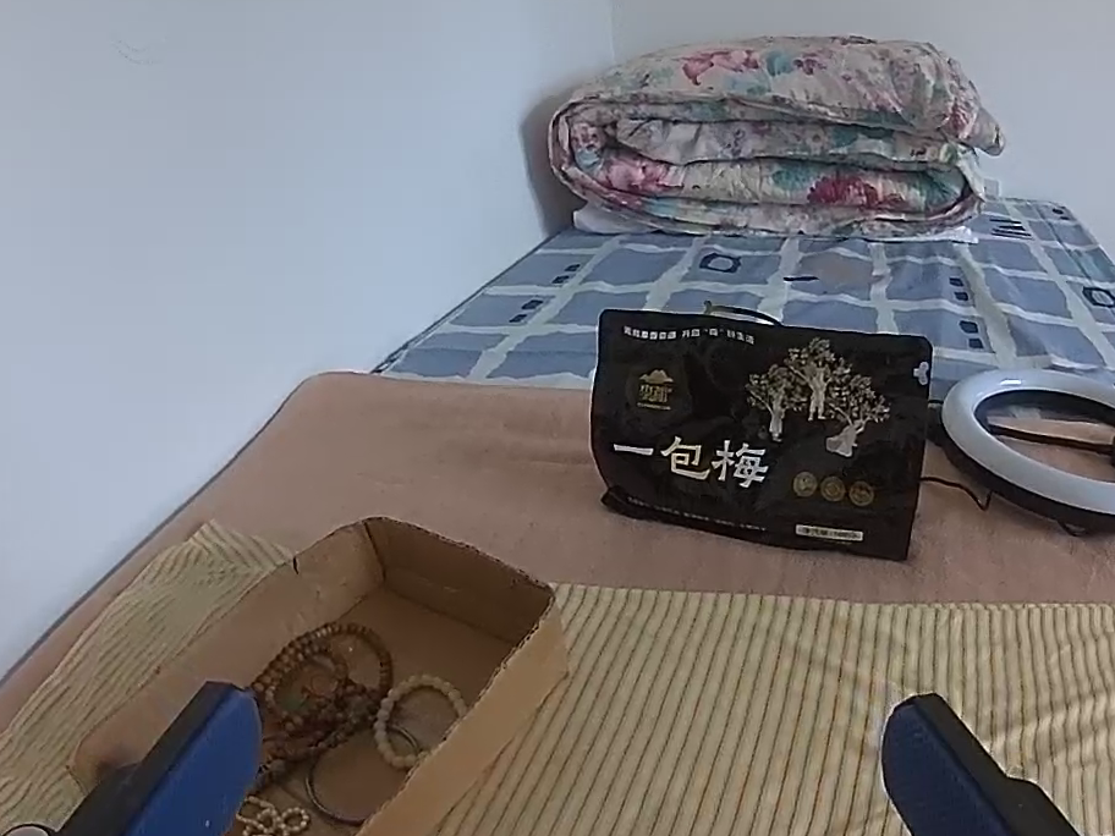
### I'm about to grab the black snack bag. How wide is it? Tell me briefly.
The black snack bag measures 14.8 centimetres across.

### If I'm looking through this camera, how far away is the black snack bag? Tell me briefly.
Relative to the camera, the black snack bag sits at a depth of 50.5 centimetres.

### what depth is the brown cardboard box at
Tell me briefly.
Relative to the camera, the brown cardboard box sits at a depth of 47.7 centimetres.

